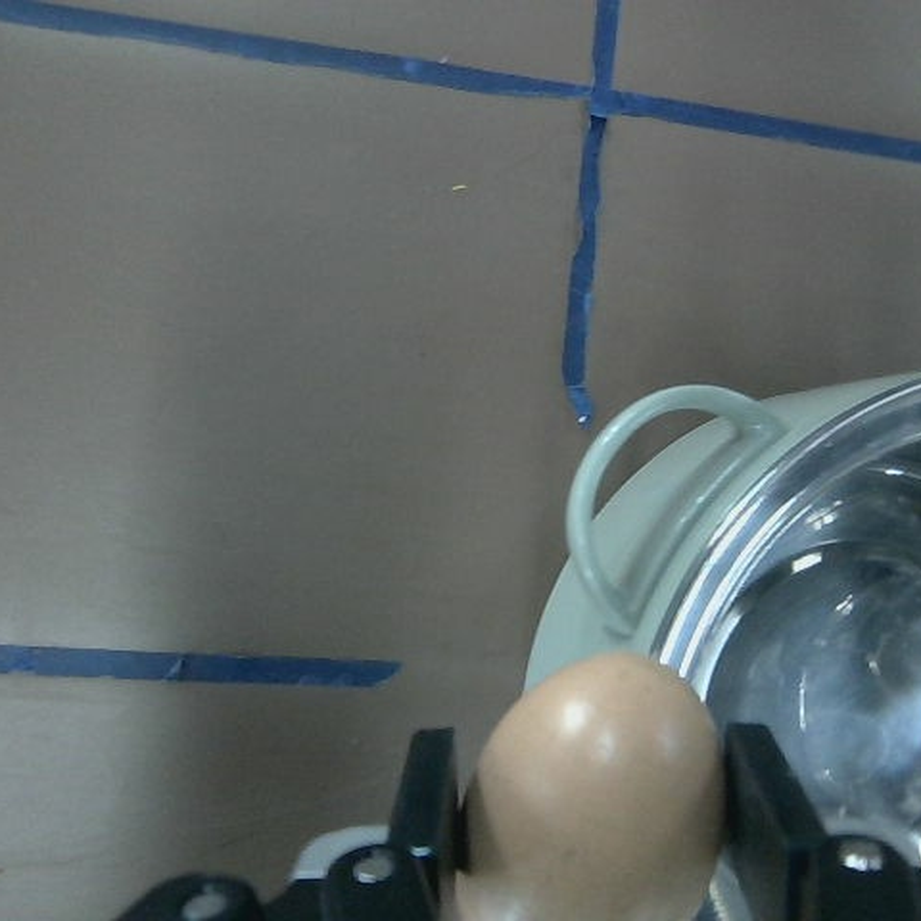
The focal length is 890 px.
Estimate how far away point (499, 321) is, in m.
0.35
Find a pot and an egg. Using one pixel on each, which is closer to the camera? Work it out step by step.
Pot: pixel (879, 566), depth ≈ 32.0 cm
Egg: pixel (593, 804), depth ≈ 14.0 cm
Compare the depths: 14.0 < 32.0
Answer: egg
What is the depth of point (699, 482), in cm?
26.5
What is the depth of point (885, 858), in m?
0.11
